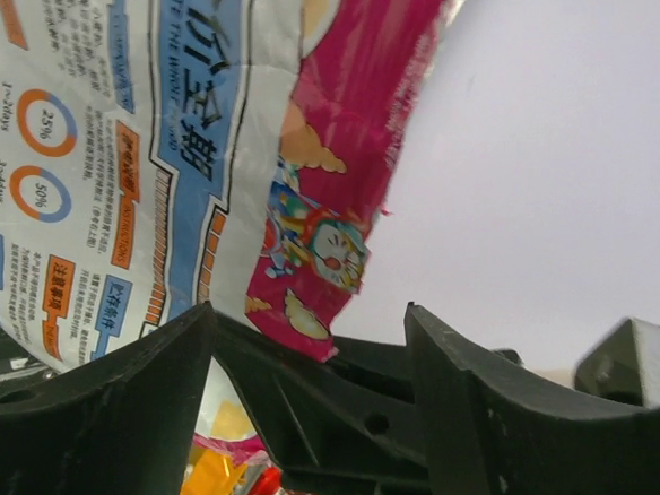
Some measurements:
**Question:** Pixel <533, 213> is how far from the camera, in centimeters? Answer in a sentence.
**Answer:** Measured from the camera, pixel <533, 213> is 70.4 cm away.

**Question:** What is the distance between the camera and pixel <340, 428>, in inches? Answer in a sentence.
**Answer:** Measured from the camera, pixel <340, 428> is 7.0 in away.

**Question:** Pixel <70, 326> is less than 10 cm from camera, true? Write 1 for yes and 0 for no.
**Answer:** 0

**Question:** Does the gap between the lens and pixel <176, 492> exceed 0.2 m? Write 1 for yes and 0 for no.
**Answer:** 0

